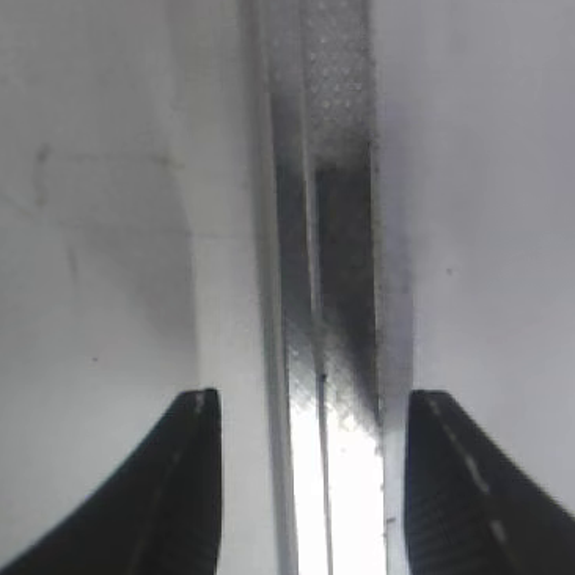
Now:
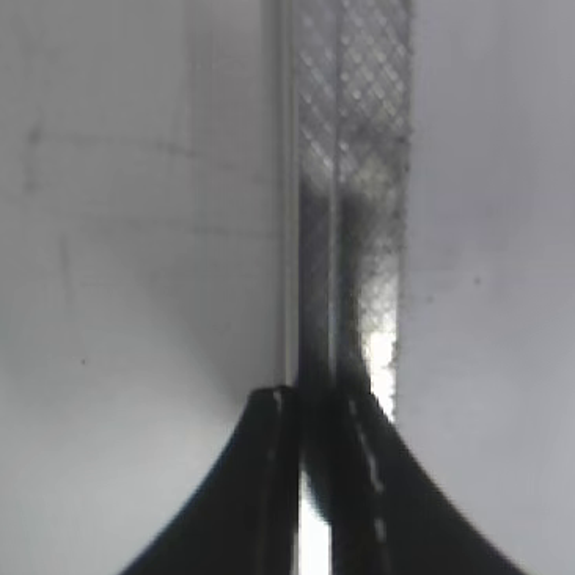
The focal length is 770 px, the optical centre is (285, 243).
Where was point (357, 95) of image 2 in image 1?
[326, 104]
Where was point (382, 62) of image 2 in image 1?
[347, 74]
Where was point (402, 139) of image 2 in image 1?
[370, 142]
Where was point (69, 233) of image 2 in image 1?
[74, 243]
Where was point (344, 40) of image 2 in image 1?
[311, 56]
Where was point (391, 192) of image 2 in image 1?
[363, 191]
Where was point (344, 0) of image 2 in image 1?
[308, 21]
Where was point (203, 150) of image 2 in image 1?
[190, 162]
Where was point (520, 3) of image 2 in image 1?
[471, 14]
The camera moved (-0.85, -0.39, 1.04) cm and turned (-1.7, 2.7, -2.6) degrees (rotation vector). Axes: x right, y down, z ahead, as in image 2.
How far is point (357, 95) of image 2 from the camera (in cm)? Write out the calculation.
Same point in image 1: (326, 104)
Lens distortion: small
Without the rotation = (326, 104) rotated by (1.7, -2.7, 2.6) degrees = (297, 82)
Parallax in x = 297 − 357 = -60 px
Pixels from centre = 297 − 285 = 12 px
Depth = (focal length × move right − pixels from centre × move ahead) ÷ parallax = (770 × (-0.85) − 12 × 1.04) ÷ (-60) = (-654.5 − 12.48) ÷ (-60) = -666.98 ÷ (-60) = 11.1 cm
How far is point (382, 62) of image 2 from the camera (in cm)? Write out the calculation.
Same point in image 1: (347, 74)
Lens distortion: small
Without the rotation = (347, 74) rotated by (1.7, -2.7, 2.6) degrees = (319, 53)
Parallax in x = 319 − 382 = -63 px
Pixels from centre = 319 − 285 = 34 px
Depth = (focal length × move right − pixels from centre × move ahead) ÷ parallax = (770 × (-0.85) − 34 × 1.04) ÷ (-63) = (-654.5 − 35.36) ÷ (-63) = -689.86 ÷ (-63) = 11.0 cm
